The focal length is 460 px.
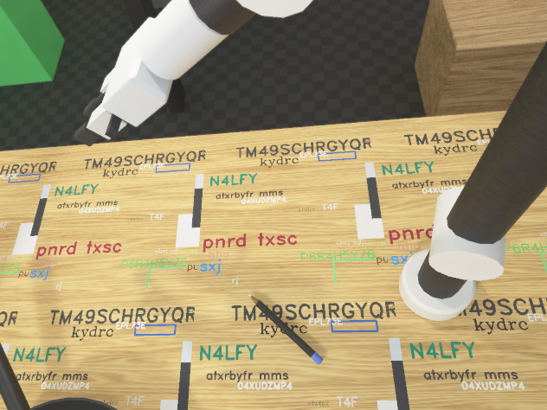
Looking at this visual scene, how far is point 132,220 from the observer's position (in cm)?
68.1

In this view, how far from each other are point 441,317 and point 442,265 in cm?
13.6

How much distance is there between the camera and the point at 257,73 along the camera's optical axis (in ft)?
6.79

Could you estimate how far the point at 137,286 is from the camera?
0.63 m

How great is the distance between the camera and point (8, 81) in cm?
217.0

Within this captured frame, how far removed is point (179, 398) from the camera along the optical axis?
21.78 inches

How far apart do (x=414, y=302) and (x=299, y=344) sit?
0.478 feet

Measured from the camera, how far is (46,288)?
63.8 centimetres

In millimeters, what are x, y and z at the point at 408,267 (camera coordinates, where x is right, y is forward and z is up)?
(164, 574, -76)

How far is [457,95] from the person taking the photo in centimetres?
164.4

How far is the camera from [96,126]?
1.371 feet

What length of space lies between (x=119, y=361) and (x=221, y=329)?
138 mm

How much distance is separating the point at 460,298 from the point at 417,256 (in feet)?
0.22

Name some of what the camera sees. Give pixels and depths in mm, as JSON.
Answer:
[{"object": "pen", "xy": [287, 330], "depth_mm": 573}]

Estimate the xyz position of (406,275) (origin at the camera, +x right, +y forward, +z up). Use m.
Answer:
(0.159, 0.569, -0.085)
